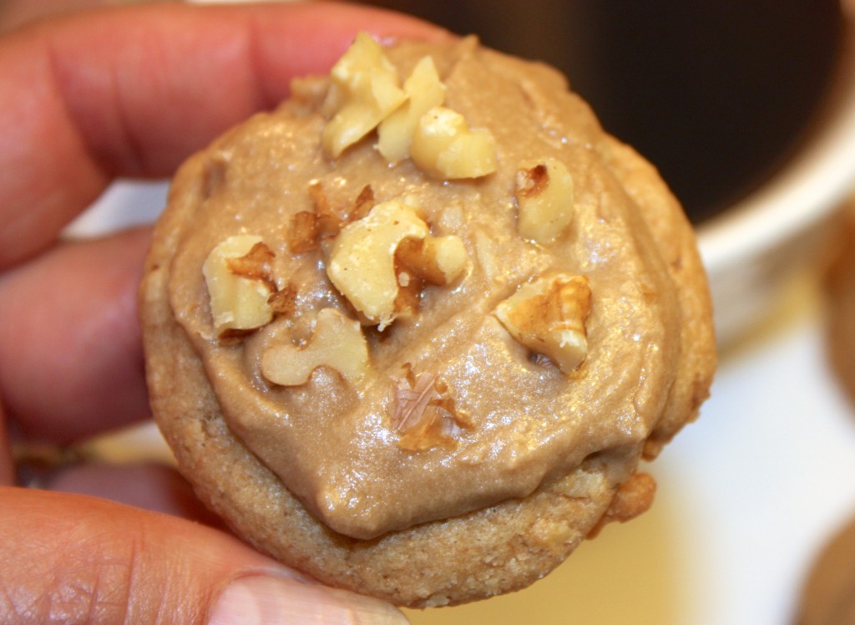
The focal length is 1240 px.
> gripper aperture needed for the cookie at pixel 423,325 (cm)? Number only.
5.5
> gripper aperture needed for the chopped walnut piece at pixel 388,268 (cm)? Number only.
1.0
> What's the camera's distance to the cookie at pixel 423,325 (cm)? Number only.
12.2
